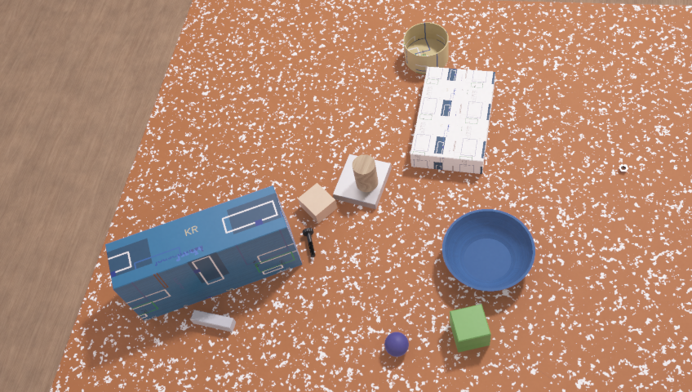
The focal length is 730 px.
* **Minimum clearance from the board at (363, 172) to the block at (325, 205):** 6 millimetres
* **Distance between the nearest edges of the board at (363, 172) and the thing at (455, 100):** 27 millimetres
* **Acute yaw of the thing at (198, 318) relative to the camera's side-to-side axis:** 15°
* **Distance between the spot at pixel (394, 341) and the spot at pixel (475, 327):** 92 millimetres
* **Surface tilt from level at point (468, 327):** 0°
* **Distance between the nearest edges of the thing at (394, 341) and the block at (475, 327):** 53 millimetres
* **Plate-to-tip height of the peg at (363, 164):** 44 millimetres
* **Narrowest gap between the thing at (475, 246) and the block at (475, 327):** 18 millimetres
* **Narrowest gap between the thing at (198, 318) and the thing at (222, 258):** 15 millimetres
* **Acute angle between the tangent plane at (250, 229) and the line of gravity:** 90°
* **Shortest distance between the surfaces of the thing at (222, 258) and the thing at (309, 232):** 13 millimetres
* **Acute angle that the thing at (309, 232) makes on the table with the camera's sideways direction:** 78°
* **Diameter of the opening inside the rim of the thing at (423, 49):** 62 millimetres
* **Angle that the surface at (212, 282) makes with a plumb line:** 0°
